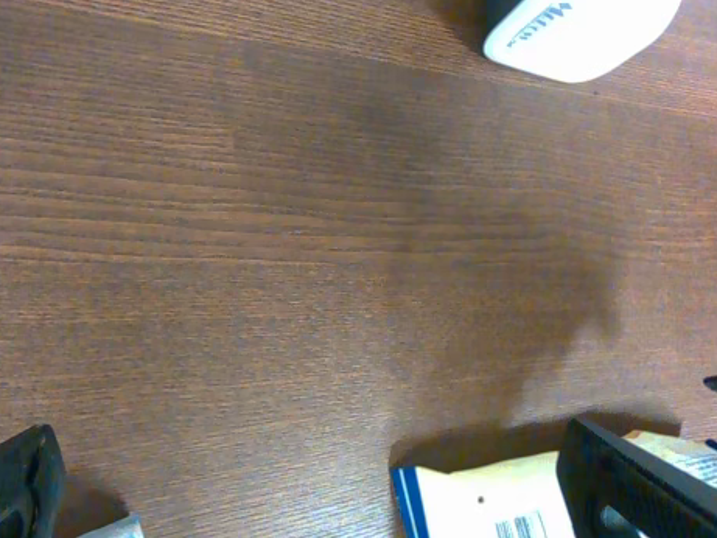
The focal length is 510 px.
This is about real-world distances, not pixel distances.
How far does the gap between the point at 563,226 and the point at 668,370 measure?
125 mm

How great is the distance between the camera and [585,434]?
93 millimetres

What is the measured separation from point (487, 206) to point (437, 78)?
2.97 inches

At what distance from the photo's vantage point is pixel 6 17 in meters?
0.188

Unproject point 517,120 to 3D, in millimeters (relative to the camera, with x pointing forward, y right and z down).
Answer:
(306, 92, -87)

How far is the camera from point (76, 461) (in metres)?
0.186

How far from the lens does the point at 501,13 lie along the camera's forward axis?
0.272 metres

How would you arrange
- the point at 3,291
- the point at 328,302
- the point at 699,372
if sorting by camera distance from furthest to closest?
the point at 699,372 > the point at 328,302 > the point at 3,291

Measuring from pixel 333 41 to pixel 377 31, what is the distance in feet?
0.089

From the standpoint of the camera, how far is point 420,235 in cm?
26.8

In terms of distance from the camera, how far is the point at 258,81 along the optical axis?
234 mm

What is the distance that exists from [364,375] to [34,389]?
14.2 centimetres

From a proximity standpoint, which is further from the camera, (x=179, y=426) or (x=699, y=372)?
(x=699, y=372)

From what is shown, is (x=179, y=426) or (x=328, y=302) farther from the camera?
(x=328, y=302)

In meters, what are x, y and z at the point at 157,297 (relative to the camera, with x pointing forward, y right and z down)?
(0.205, -0.084, 0.012)

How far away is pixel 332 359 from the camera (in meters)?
0.239

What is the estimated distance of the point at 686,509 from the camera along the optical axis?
0.228 feet

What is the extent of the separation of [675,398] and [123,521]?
33.9 centimetres

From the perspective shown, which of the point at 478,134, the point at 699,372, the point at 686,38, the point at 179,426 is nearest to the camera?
the point at 179,426

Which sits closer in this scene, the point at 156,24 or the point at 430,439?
the point at 156,24

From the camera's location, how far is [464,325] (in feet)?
0.904

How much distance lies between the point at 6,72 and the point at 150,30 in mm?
61

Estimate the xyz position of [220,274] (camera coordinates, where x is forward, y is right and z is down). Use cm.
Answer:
(21.8, -6.1, 0.2)
